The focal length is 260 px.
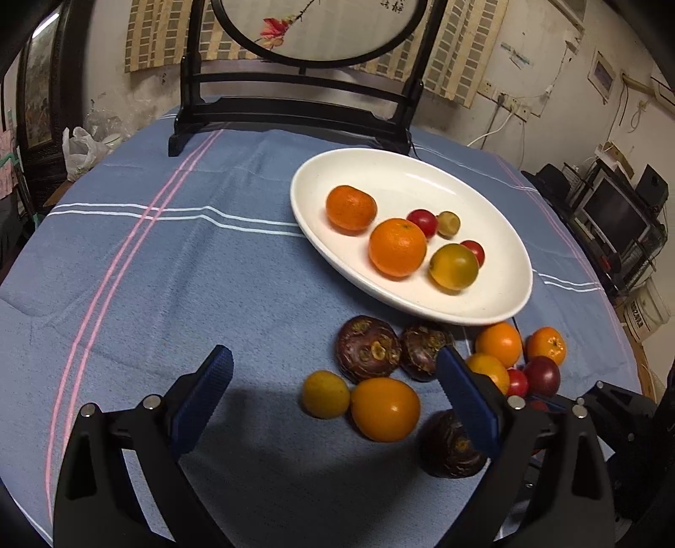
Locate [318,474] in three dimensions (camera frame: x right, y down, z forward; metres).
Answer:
(-0.008, 0.103, 0.107)

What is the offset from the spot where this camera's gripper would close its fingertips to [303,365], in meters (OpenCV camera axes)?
(-0.018, 0.017, 0.017)

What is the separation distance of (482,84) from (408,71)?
37.4 centimetres

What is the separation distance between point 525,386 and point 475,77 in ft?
3.46

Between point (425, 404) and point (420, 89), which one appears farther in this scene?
point (420, 89)

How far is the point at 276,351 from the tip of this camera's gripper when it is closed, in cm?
4.0

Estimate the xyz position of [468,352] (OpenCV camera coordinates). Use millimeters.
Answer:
(105, 58, 176)

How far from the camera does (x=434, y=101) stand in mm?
859

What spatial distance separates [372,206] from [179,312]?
6.63 inches

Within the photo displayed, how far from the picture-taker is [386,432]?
4.35 inches

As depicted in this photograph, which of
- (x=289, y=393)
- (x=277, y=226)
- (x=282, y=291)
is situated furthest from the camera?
(x=277, y=226)

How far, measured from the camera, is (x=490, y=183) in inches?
17.33

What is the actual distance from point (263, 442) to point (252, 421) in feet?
0.04

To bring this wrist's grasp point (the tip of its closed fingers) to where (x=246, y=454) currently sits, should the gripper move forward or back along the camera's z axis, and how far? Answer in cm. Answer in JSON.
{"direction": "back", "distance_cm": 2.4}

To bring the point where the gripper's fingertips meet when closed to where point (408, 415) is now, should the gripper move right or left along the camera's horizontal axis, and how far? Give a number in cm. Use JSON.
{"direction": "right", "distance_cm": 3.8}

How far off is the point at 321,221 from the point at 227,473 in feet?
0.66

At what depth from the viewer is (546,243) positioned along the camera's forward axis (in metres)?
0.34

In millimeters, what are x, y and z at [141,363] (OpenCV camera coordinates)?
(-116, 52, 119)

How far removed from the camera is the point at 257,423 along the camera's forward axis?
0.12 metres

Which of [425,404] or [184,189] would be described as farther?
[184,189]

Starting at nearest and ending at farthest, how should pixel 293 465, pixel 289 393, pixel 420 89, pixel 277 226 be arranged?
pixel 293 465, pixel 289 393, pixel 277 226, pixel 420 89

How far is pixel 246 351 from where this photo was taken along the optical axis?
0.473 feet

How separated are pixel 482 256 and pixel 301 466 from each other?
0.22 metres

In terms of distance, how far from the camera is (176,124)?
0.877 feet

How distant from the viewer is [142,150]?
0.872ft

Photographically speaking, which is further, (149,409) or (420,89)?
(420,89)

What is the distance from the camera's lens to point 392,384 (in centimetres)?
12.3
